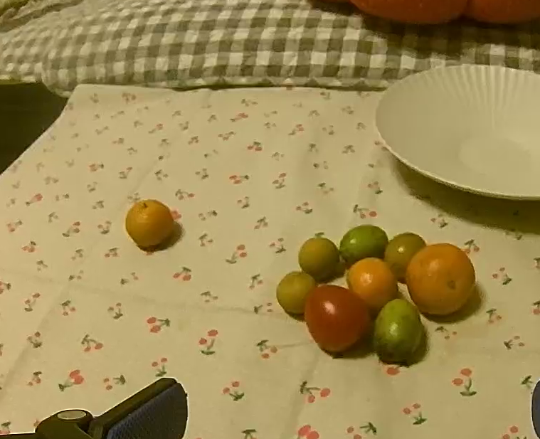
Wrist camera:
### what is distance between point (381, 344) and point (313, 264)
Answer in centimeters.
roughly 7.5 cm

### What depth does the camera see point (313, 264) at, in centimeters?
Looks like 33.4 cm.

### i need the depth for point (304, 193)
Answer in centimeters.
The camera is 41.0 cm from point (304, 193).

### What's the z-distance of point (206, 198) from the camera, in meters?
Close to 0.432 m.

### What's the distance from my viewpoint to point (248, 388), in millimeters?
It's about 286 mm away.

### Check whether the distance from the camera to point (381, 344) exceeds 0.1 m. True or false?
true

